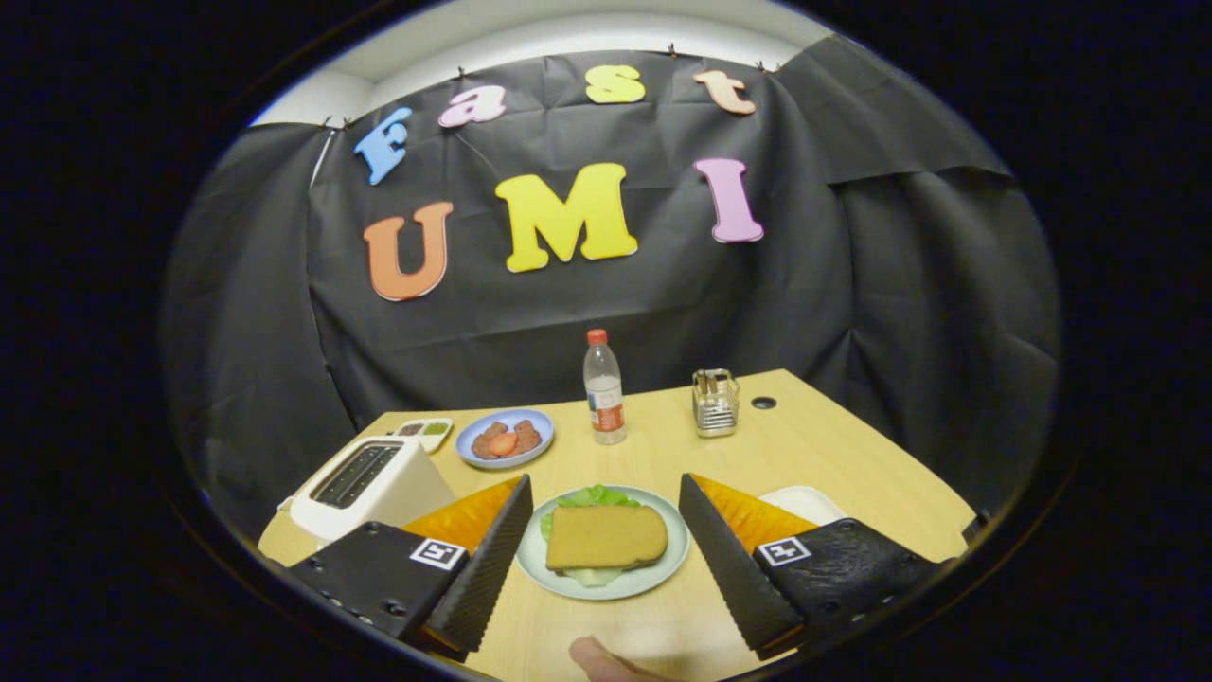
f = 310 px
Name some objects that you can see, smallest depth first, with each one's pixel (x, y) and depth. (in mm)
- sandwich bread slice: [601, 536]; 245 mm
- white tray: [806, 502]; 280 mm
- metal wire basket: [715, 394]; 471 mm
- plastic bottle: [601, 370]; 484 mm
- brown meat patty: [528, 439]; 518 mm
- blue plate: [541, 421]; 585 mm
- colorful foam letter: [386, 278]; 695 mm
- colorful foam letter: [594, 202]; 734 mm
- colorful foam letter: [735, 222]; 756 mm

